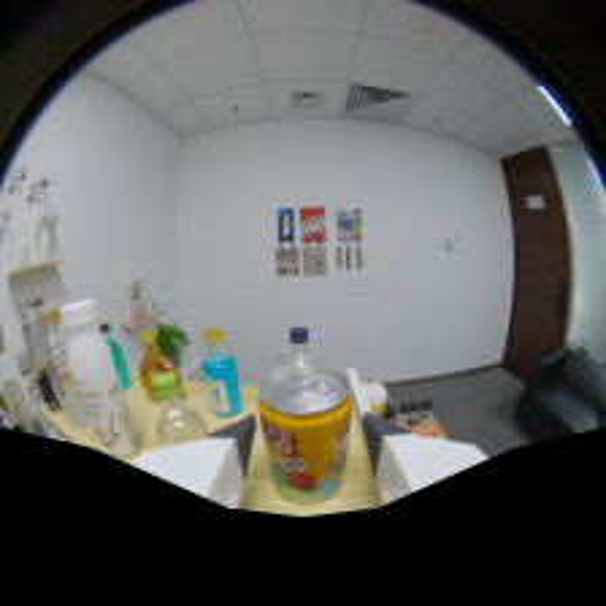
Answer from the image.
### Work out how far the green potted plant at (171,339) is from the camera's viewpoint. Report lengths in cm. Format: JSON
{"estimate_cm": 130.1}

